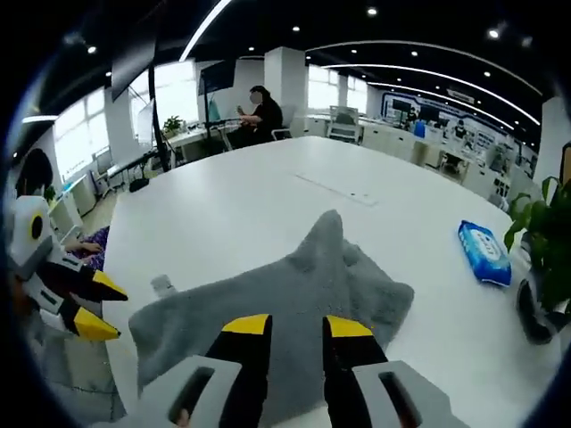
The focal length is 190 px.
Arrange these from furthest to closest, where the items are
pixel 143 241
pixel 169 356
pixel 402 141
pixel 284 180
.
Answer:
pixel 402 141
pixel 284 180
pixel 143 241
pixel 169 356

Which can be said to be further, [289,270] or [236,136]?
[236,136]

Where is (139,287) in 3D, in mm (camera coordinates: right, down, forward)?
(-246, 93, 216)

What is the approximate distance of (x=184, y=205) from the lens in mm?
419

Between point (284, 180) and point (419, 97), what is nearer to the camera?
point (284, 180)

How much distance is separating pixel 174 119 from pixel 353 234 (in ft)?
10.633

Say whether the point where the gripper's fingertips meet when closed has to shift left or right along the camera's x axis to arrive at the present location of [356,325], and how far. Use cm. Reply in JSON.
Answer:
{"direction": "right", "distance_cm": 2.3}

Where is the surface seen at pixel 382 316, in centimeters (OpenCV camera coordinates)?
(10.1, 10.0, 18.2)

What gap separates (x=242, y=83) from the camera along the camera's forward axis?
337.8cm

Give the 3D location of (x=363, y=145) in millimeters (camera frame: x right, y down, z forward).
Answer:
(1019, -1223, 2436)

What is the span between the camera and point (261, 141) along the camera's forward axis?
2161mm

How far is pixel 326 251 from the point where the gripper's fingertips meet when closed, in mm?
117

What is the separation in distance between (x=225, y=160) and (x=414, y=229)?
2.424ft

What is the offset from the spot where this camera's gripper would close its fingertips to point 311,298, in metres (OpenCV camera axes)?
(0.010, 0.025, 0.080)

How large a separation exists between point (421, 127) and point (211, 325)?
11.004 ft

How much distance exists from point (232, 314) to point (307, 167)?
542mm

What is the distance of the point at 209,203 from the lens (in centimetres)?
42.2

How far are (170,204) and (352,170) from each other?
0.582m

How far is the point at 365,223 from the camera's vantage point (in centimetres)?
35.6

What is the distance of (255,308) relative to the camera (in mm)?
203

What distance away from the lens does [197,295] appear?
8.27 inches

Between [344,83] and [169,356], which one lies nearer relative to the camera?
[169,356]

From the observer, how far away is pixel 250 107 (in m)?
3.818

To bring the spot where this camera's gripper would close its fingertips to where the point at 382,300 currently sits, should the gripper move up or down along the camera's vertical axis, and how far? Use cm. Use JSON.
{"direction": "down", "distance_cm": 2.9}

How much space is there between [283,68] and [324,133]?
78.39 inches

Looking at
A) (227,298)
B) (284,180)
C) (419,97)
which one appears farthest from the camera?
(419,97)

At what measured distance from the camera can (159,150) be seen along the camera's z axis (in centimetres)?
71.2
